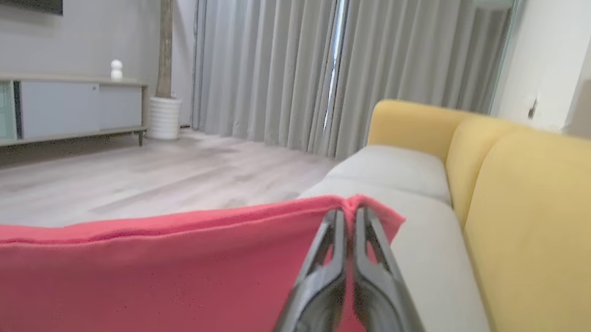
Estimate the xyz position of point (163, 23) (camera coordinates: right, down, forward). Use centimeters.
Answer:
(-108.6, -118.2, 325.6)

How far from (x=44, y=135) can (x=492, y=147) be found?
2.382 m

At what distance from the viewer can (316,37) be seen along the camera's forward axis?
353.0cm

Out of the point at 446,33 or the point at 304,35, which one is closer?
the point at 446,33

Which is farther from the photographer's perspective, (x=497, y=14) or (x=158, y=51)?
(x=158, y=51)

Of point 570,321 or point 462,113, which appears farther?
point 462,113

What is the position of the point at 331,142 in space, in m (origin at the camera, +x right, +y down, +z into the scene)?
(0.366, -0.237, 3.652)

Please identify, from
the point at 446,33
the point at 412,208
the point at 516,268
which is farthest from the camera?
the point at 446,33

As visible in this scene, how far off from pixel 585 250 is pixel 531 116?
161.0cm

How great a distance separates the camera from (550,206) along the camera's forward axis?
56.4 centimetres

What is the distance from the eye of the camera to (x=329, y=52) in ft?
11.557

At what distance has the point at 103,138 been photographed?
3176mm

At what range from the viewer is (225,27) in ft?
12.540

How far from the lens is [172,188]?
84.93 inches

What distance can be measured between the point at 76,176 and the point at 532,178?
7.379ft

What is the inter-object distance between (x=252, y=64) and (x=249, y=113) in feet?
1.634

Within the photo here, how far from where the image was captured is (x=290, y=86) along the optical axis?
3709 mm

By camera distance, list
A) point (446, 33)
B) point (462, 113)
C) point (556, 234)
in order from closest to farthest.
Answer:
point (556, 234)
point (462, 113)
point (446, 33)

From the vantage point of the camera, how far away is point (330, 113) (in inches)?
142.15

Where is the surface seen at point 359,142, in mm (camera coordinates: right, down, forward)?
(630, -232, 3529)

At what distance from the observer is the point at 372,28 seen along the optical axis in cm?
333.7

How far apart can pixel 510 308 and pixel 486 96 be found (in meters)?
2.926

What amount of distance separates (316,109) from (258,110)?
61.4 cm
